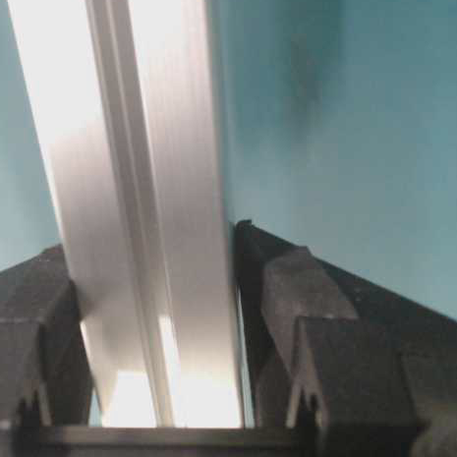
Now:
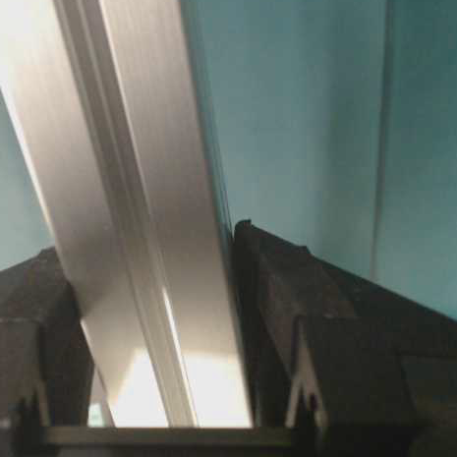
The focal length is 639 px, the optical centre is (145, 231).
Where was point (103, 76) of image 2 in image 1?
moved
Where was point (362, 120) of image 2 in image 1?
out of view
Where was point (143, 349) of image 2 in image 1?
moved
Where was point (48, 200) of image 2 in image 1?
moved
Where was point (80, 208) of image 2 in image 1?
moved
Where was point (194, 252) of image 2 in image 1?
moved
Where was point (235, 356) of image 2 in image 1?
moved
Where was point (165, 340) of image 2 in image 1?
moved
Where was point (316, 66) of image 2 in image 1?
out of view
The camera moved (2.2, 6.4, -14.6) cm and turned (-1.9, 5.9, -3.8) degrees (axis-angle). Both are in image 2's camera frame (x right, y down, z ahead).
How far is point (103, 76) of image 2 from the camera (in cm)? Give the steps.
In image 1: it moved, so can't triangulate
Depth ~ 9.9 cm
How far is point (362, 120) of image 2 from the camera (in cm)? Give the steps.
In image 1: out of view, so can't triangulate
Depth ~ 40.0 cm
